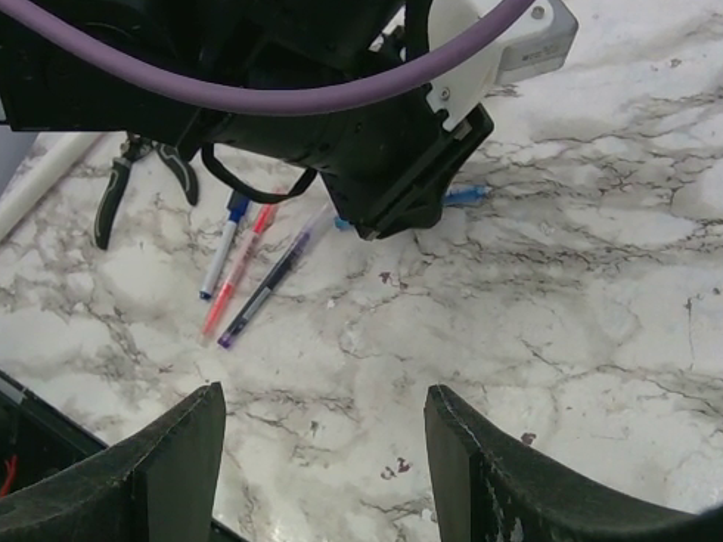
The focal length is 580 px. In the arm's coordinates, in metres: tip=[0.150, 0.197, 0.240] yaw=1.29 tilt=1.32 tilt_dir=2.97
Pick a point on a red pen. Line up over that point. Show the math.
Red pen: pixel (247, 247)
Spot straight below the gripper: (493, 504)
Offset right in the image ≈ -0.175 m
Offset up in the image ≈ 0.213 m
Image right, in the arm's axes = (cos(yaw), sin(yaw)) = (cos(1.29), sin(1.29)) = (0.277, 0.961)
Image up, in the arm's axes = (-sin(yaw), cos(yaw)) = (-0.961, 0.277)
Move = offset right · image right + offset up · image up = -0.175 · (0.277, 0.961) + 0.213 · (-0.961, 0.277) = (-0.253, -0.109) m
New position = tip + move = (0.150, 0.197) + (-0.253, -0.109) = (-0.103, 0.088) m
Length of the move = √((-0.253)² + (-0.109)²) = 0.275 m
Already lined up (within 0.02 m)? 0.275 ≥ 0.02, so no
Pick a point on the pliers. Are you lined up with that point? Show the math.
Pliers: pixel (188, 179)
Spot straight below the gripper: (493, 504)
Offset right in the image ≈ -0.243 m
Offset up in the image ≈ 0.302 m
Image right, in the arm's axes = (cos(yaw), sin(yaw)) = (cos(1.29), sin(1.29)) = (0.277, 0.961)
Image up, in the arm's axes = (-sin(yaw), cos(yaw)) = (-0.961, 0.277)
Move = offset right · image right + offset up · image up = -0.243 · (0.277, 0.961) + 0.302 · (-0.961, 0.277) = (-0.358, -0.150) m
New position = tip + move = (0.150, 0.197) + (-0.358, -0.150) = (-0.208, 0.047) m
Length of the move = √((-0.358)² + (-0.150)²) = 0.388 m
Lined up (within 0.02 m)? 0.388 ≥ 0.02, so no
